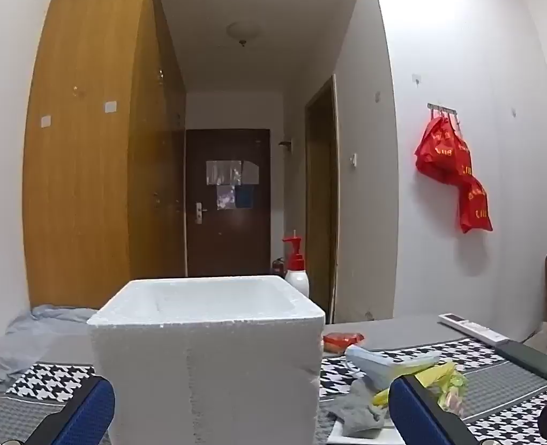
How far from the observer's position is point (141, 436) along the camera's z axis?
8.19 inches

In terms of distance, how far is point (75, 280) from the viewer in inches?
54.16

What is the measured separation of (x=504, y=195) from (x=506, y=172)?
0.149 metres

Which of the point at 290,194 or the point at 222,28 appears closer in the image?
the point at 222,28

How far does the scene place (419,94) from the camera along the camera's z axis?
153.8cm

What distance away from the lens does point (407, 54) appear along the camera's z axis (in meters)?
1.527

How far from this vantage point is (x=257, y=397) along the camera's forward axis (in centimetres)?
22.5

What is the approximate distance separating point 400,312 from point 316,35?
91.83 inches

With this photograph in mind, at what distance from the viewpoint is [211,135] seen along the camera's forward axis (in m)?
3.994

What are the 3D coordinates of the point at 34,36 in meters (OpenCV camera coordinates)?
(-1.236, -1.098, 1.226)

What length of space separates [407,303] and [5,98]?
2.217 m

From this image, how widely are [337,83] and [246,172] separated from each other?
201.3 cm

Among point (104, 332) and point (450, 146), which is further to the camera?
point (450, 146)

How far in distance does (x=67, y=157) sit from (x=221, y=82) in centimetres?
275.2

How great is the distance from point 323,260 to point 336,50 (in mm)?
1859

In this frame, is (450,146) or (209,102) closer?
(450,146)

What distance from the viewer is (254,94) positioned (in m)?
4.081

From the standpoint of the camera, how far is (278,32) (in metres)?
2.530

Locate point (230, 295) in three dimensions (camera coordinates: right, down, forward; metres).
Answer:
(-0.051, 0.085, 0.378)

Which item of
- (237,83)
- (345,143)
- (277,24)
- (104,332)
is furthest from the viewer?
(237,83)

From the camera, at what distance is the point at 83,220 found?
138.1cm

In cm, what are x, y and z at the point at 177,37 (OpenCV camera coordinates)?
(-80.1, -168.4, 251.6)

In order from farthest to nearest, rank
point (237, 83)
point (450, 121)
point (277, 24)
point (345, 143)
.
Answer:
point (237, 83) → point (277, 24) → point (345, 143) → point (450, 121)
